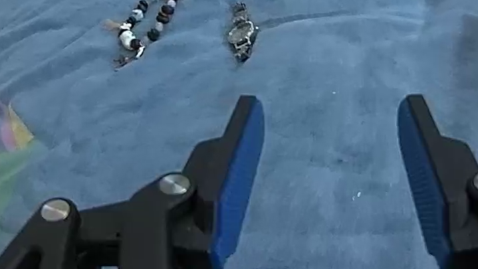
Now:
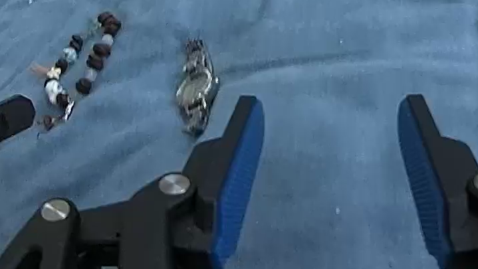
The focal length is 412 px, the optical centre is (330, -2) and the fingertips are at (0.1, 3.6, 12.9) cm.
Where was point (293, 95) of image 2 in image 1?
[309, 34]
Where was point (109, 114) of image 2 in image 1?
[176, 51]
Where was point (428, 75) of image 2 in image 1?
[391, 24]
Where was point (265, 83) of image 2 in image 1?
[290, 28]
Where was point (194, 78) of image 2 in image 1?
[240, 27]
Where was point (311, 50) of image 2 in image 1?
[320, 10]
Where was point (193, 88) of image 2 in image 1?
[240, 32]
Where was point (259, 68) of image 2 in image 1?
[286, 20]
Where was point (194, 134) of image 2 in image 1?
[242, 60]
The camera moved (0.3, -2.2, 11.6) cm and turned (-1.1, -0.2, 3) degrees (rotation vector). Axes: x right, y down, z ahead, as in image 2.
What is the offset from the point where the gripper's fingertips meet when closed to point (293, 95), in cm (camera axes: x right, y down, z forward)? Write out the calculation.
Match in image 1: (309, 34)
Lens distortion: small
With the camera's turn undone = (309, 34) rotated by (1.1, 0.2, -3) degrees = (312, 27)
Shift in y = 27 - 95 = -68 px
Pixels from centre = 27 - (-2) = 29 px
Depth = (focal length * move down - pixels from centre * move ahead) / shift = (412 * (-2.2) - 29 * 11.6) / (-68) = (-906.4 - 336.4) / (-68) = -1242.8 / (-68) = 18.3 cm
Right of the camera = (x - centre x) * depth / focal length = (293 - 330) * 18.3 / 412 = -1.6 cm
Down from the camera = (y - centre y) * depth / focal length = (95 - (-2)) * 18.3 / 412 = 4.3 cm
From the fingertips = (right, down, depth) - fingertips = (-1.6, 4.3, 18.3) - (0.1, 3.6, 12.9) = (-1.7, 0.7, 5.4) cm
Would the fingertips close on that exact spot? no
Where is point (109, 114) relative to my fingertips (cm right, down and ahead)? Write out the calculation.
Match in image 1: (176, 51)
Lens distortion: too large to triangulate
Depth: about 20.2 cm
Right of the camera: about -12.5 cm
Down from the camera: about 6.5 cm
From the fingertips = (right, down, depth) - fingertips = (-12.5, 6.5, 20.2) - (0.1, 3.6, 12.9) = (-12.6, 2.9, 7.3) cm
Would the fingertips close on that exact spot? no
